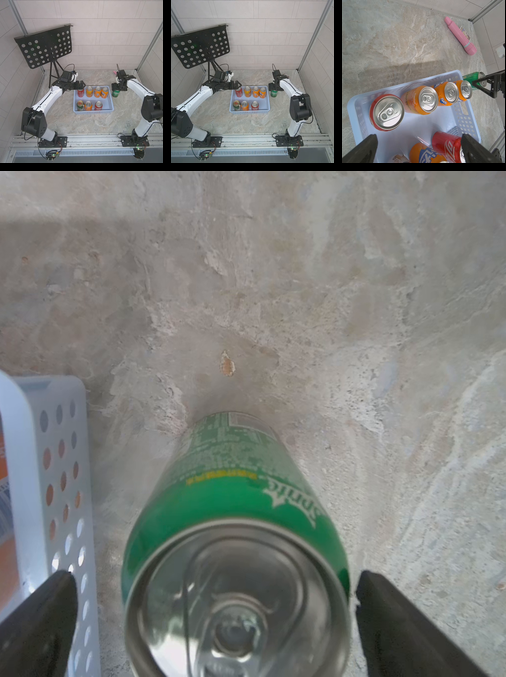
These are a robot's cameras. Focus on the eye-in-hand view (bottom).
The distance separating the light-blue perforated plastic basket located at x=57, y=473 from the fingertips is 8.0cm.
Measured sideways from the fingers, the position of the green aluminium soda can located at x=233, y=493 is 0.4cm right.
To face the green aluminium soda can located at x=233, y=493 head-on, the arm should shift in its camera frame up.
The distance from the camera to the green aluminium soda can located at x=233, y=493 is 8.6cm.
